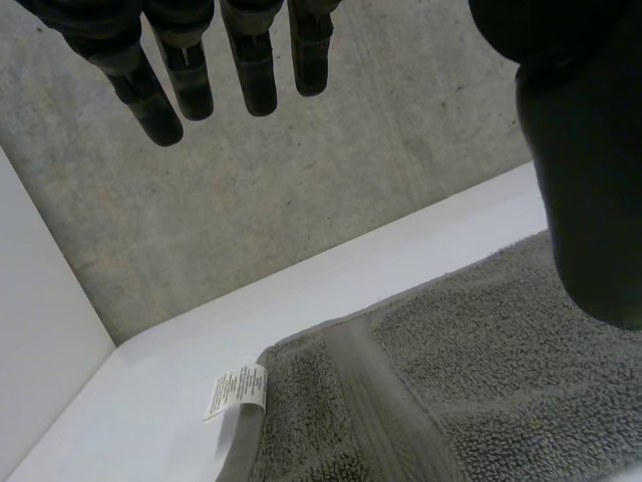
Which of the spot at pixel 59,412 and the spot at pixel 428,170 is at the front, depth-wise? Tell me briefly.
The spot at pixel 59,412 sits closer.
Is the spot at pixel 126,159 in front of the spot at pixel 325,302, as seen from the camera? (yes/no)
no
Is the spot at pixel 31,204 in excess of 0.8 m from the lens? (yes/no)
no
